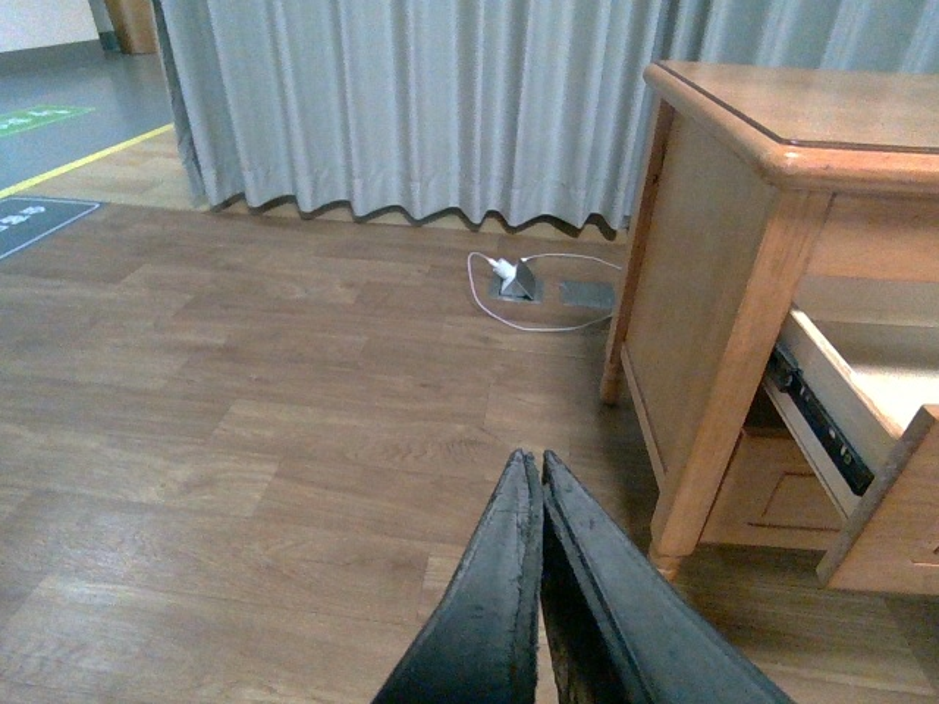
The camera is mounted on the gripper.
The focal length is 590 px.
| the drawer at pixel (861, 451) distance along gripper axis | 21 centimetres |
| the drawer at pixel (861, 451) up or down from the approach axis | down |
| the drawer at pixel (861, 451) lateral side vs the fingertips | right |
